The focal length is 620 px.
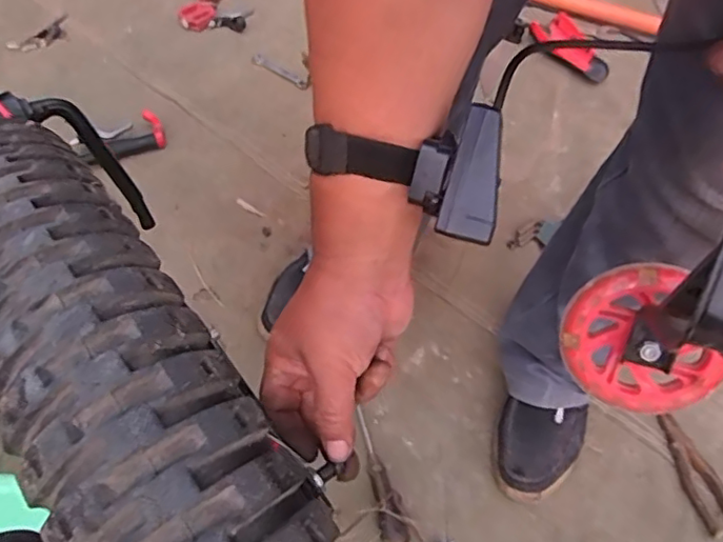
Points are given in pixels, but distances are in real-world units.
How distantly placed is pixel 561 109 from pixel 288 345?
3.345 feet

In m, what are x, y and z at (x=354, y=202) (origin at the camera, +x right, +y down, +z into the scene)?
(-0.005, -0.038, 0.345)

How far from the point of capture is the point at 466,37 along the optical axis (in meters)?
0.316

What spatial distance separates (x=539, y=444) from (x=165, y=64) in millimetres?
1091

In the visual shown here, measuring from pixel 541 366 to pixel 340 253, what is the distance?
1.662ft

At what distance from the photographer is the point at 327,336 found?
1.163ft

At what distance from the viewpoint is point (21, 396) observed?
0.132m

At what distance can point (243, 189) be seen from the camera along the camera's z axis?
1.072 metres

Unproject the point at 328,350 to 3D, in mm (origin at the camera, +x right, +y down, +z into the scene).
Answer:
(-19, 46, 354)

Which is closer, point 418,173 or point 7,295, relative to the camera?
point 7,295

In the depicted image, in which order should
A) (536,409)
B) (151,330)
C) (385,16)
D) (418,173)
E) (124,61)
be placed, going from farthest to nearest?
(124,61), (536,409), (418,173), (385,16), (151,330)

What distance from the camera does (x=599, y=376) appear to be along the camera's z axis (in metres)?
0.469

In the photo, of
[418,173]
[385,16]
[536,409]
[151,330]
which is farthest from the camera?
[536,409]

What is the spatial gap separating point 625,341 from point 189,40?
1.241 metres

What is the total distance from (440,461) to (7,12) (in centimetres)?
142.1

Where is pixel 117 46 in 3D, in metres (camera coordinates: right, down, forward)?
(-0.553, -0.508, 1.359)

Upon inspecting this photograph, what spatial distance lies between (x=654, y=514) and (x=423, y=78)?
0.694 metres

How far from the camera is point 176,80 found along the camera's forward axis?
1.309m

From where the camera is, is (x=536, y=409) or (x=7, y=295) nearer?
(x=7, y=295)

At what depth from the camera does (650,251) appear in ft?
1.945

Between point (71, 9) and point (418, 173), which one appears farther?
point (71, 9)

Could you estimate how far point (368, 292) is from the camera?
36.1 centimetres

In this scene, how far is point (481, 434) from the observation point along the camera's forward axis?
2.758 ft
